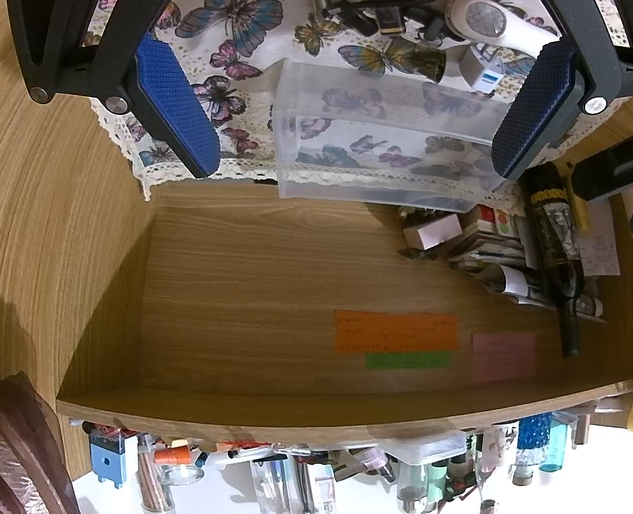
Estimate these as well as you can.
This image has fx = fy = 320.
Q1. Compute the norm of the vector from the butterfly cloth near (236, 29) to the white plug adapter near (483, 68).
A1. 22.4 centimeters

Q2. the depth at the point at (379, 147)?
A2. 41.2 centimeters

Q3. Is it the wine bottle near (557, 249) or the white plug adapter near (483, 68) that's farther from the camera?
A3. the wine bottle

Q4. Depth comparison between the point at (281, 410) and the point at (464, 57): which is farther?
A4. the point at (281, 410)

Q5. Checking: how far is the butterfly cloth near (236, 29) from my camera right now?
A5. 23.7 centimeters

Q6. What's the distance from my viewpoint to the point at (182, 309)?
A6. 47.9 centimeters

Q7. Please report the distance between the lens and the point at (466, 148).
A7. 39.0 centimeters

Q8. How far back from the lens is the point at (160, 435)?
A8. 24.2 centimeters

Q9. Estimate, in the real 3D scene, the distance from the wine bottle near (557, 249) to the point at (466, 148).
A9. 19.0 centimeters

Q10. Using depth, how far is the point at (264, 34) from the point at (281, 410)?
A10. 38.0 centimeters

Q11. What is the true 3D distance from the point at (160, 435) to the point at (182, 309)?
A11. 25.8 centimeters

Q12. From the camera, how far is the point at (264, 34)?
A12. 24.3 centimeters

